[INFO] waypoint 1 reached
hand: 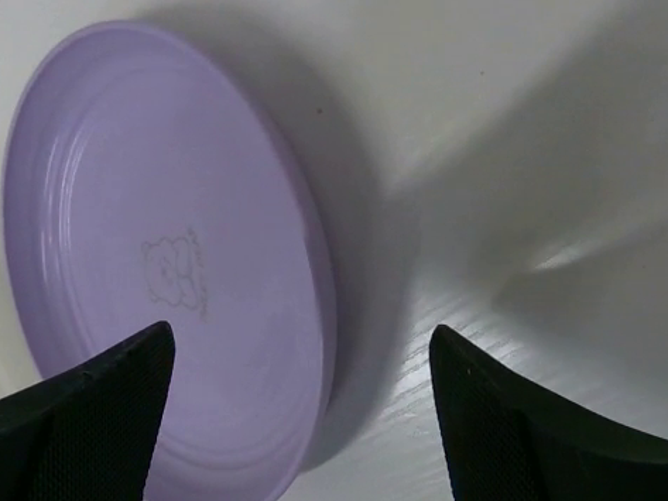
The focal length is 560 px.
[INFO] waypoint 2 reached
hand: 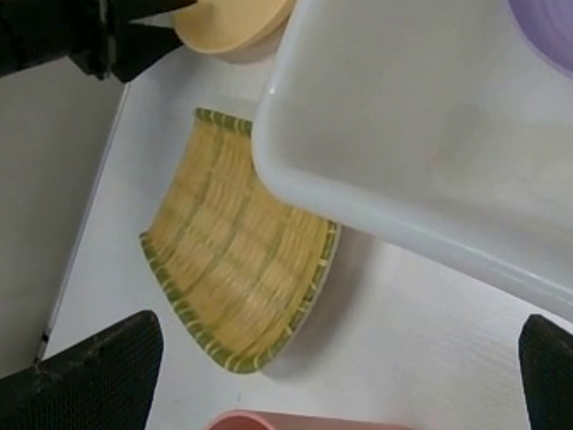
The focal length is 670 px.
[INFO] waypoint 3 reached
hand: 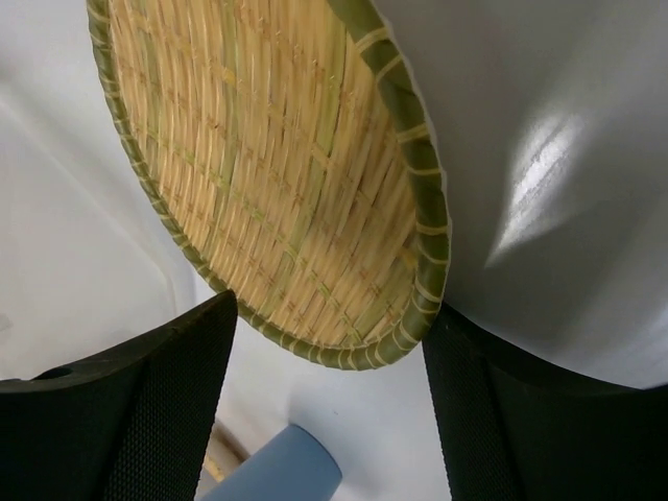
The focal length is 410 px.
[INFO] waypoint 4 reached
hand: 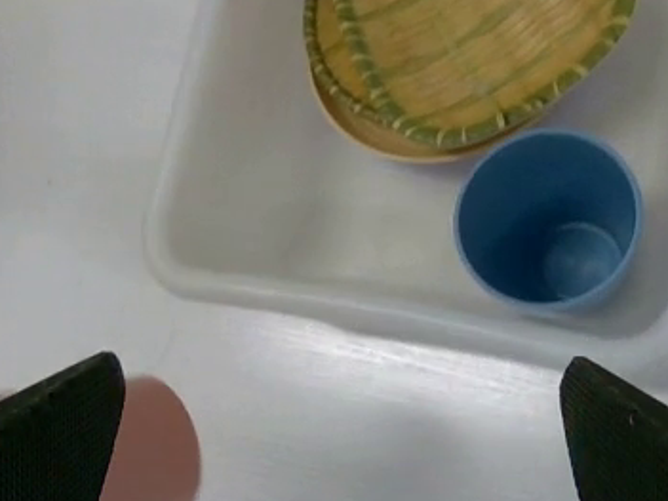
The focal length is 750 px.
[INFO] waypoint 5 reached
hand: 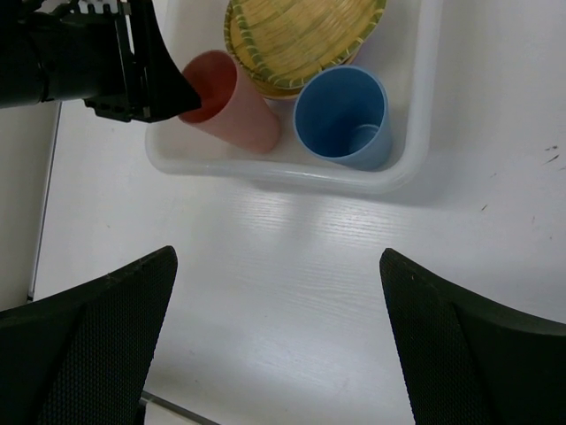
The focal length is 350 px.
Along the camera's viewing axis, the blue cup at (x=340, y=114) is 39.0 centimetres out.
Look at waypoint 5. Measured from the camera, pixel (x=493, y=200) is 37.2 centimetres away.
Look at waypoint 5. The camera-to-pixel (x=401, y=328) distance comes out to 11.9 centimetres.
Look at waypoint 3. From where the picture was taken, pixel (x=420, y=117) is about 9.1 centimetres away.
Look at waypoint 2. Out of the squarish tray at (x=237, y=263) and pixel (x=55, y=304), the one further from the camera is pixel (x=55, y=304).
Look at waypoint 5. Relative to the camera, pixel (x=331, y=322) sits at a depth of 43.3 centimetres.
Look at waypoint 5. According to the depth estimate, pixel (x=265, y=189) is 48.3 centimetres from the camera.
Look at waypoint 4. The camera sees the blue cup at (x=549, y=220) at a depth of 44.8 centimetres.
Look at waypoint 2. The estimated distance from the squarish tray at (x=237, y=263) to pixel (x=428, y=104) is 20.7 centimetres.
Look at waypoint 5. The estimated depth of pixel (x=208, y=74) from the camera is 36.9 centimetres.
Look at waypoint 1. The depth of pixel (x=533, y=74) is 14.4 centimetres.
